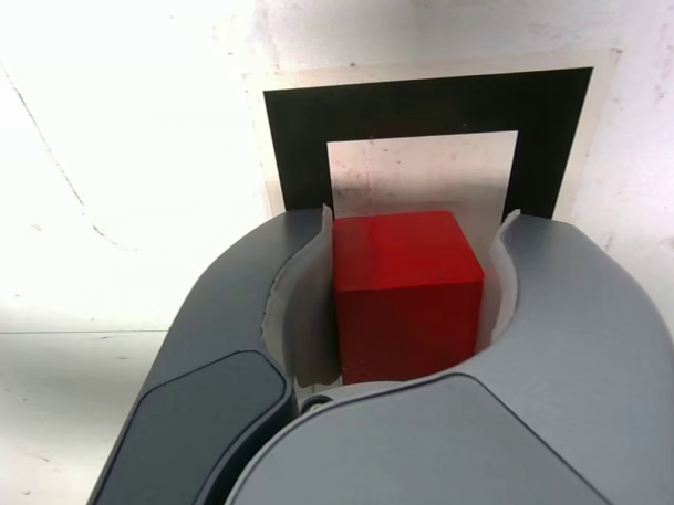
Operator: Along the viewing direction, how far away is the spot at pixel (640, 147)?
(1) 41 mm
(2) 139 mm
(3) 22 mm
(4) 75 mm
Robot: (2) 139 mm
Operator: Along the viewing direction, how far away is the spot at pixel (248, 4)?
(1) 70 mm
(2) 118 mm
Robot: (2) 118 mm
Operator: Along the viewing direction, how far away is the spot at pixel (395, 168)?
(1) 423 mm
(2) 148 mm
(3) 250 mm
(4) 716 mm
Robot: (2) 148 mm
Operator: Along the viewing direction, how far away is the spot at pixel (215, 412)?
(1) 15 mm
(2) 32 mm
(3) 66 mm
Robot: (3) 66 mm
Operator: Along the viewing direction, how far away is the spot at pixel (227, 46)?
(1) 125 mm
(2) 275 mm
Robot: (1) 125 mm
Operator: Along the viewing direction, how far away is the spot at pixel (167, 354)?
(1) 8 mm
(2) 77 mm
(3) 36 mm
(4) 16 mm
Robot: (2) 77 mm
